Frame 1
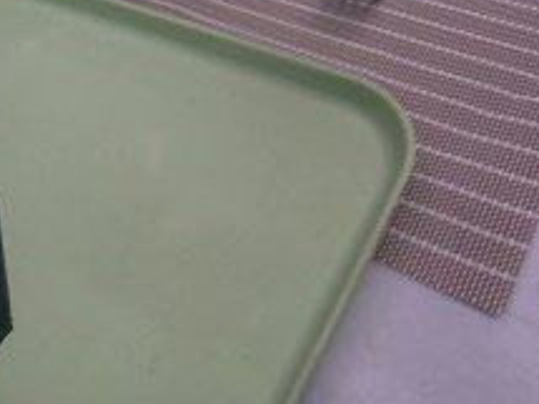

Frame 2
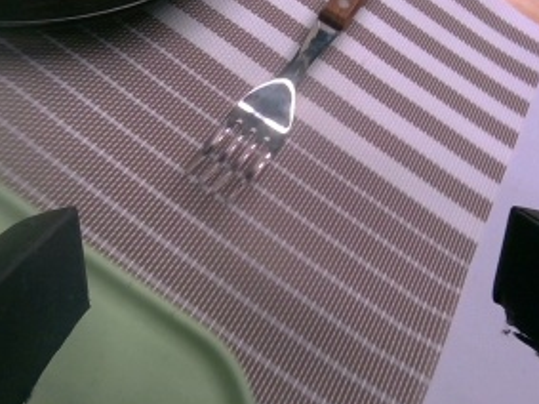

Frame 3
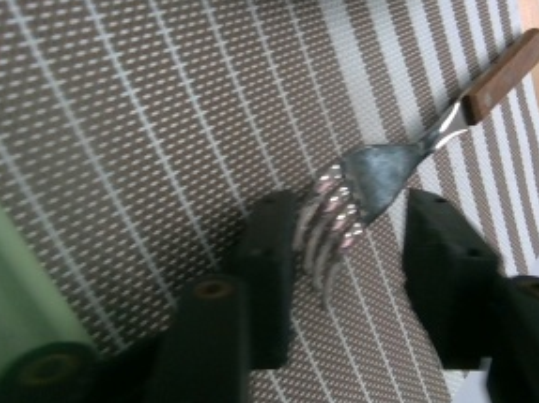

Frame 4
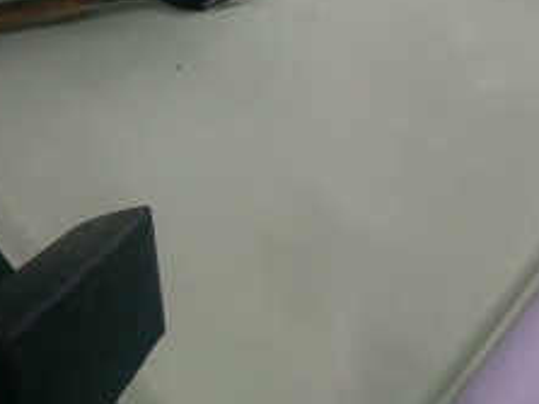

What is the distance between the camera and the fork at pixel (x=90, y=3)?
0.315m

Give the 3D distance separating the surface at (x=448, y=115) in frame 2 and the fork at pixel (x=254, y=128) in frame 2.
0.093m

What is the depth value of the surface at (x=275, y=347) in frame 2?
0.139m

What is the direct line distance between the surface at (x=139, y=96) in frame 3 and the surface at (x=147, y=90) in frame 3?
0.002m

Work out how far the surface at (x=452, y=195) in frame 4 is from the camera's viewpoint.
0.194m

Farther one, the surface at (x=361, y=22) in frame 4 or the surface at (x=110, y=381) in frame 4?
the surface at (x=361, y=22) in frame 4

